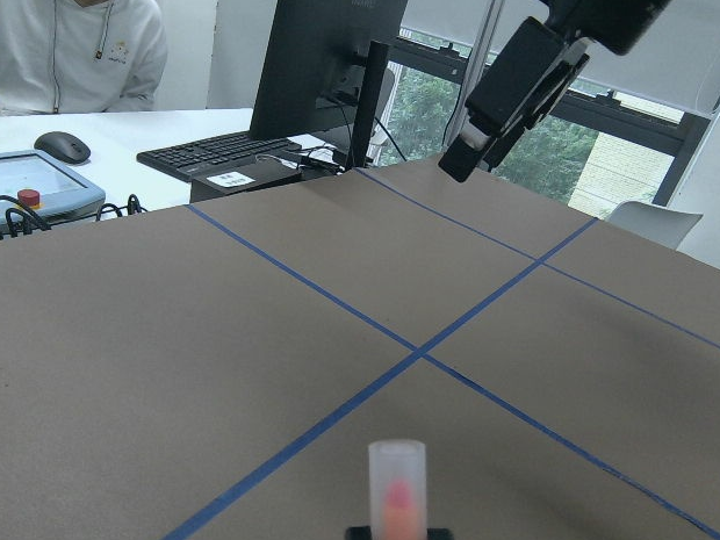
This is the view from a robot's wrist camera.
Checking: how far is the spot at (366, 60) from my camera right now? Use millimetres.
The camera is separated from the spot at (366, 60) by 1150 mm.
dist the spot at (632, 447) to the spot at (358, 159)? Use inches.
The vector from the spot at (632, 447) to the spot at (358, 159) has a length of 33.4 in.
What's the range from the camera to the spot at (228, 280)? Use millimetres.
The spot at (228, 280) lies at roughly 615 mm from the camera.
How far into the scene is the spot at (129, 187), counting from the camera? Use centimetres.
The camera sees the spot at (129, 187) at a depth of 101.6 cm.
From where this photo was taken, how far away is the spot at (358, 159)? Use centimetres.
Measured from the camera, the spot at (358, 159) is 121.1 cm away.
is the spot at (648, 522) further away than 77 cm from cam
no
